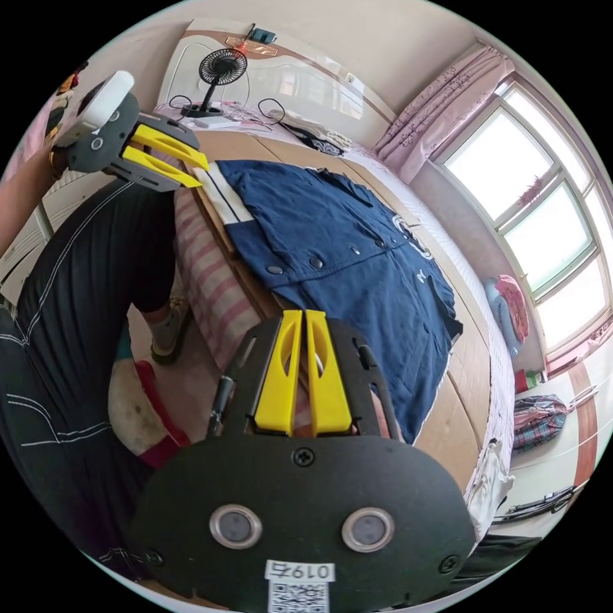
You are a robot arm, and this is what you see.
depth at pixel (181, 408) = 58 cm
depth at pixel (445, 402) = 30 cm
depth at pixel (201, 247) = 28 cm
